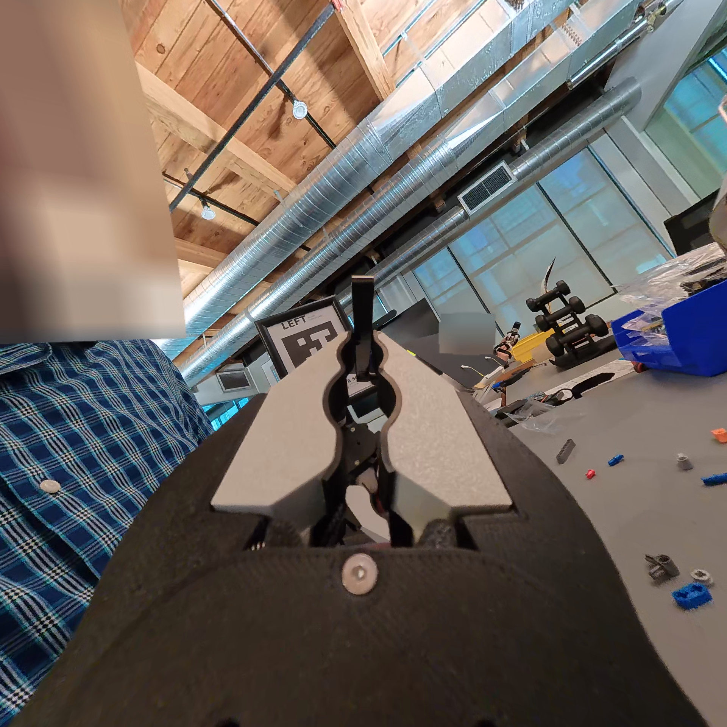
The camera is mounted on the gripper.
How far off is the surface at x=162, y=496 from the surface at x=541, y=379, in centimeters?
Around 130.7 cm
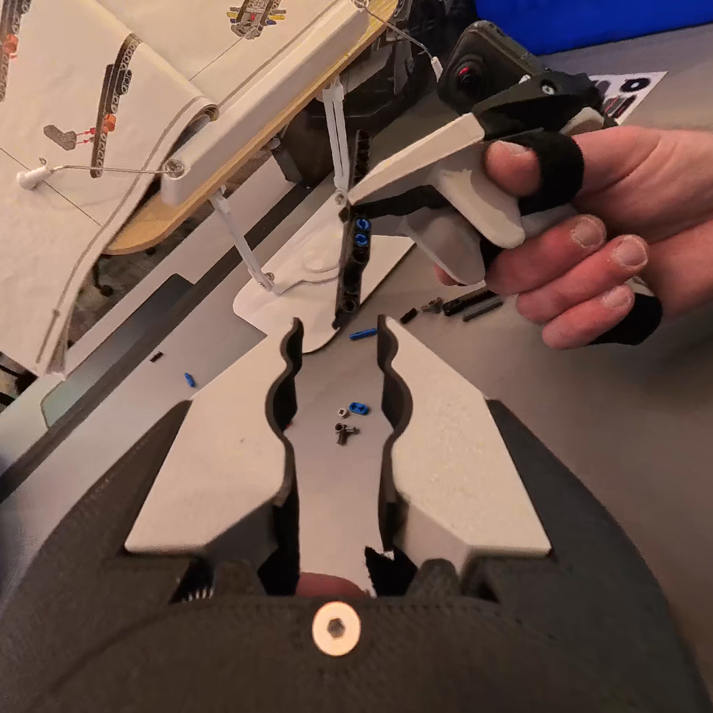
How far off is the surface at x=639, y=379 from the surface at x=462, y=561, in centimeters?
Around 23.2 cm
